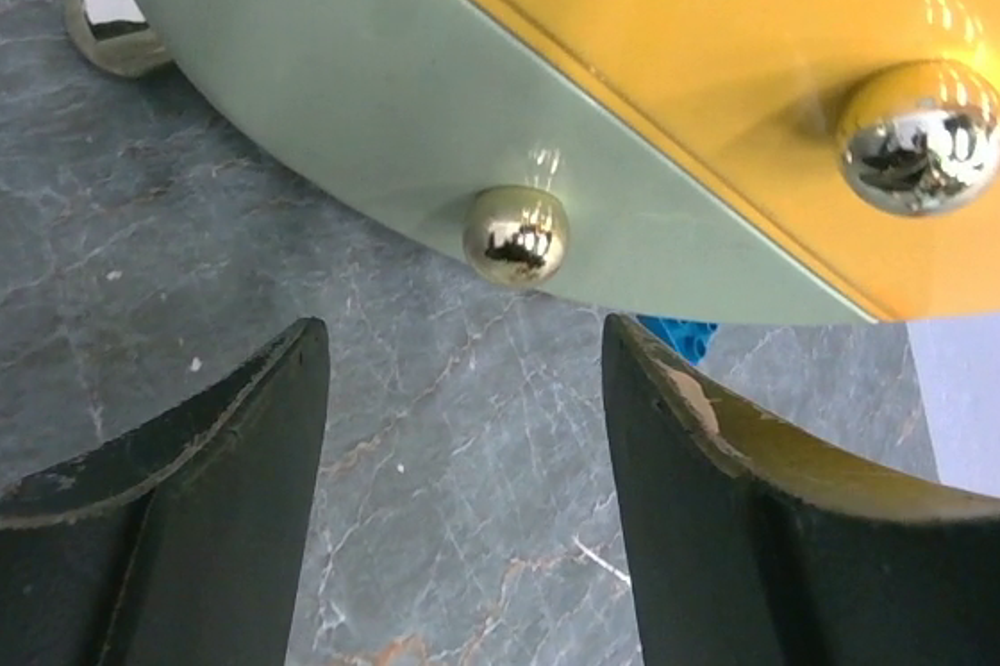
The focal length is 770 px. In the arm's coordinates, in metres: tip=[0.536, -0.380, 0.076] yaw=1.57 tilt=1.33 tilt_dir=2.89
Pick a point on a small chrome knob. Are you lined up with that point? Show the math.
Small chrome knob: pixel (920, 134)
Spot straight below the gripper: (300, 374)
Error right in the picture ≈ 0.011 m
Error up in the picture ≈ 0.016 m
Picture right, in the arm's axes = (cos(yaw), sin(yaw)) = (cos(1.57), sin(1.57)) = (0.001, 1.000)
Picture up, in the arm's axes = (-sin(yaw), cos(yaw)) = (-1.000, 0.001)
Move = error right × picture right + error up × picture up = 0.011 × (0.001, 1.000) + 0.016 × (-1.000, 0.001) = (-0.016, 0.011) m
Target = tip + move = (0.536, -0.380) + (-0.016, 0.011) = (0.520, -0.369) m
Distance to move = √((-0.016)² + 0.011²) = 0.019 m
Lined up (within 0.02 m)? 0.019 < 0.02, so yes
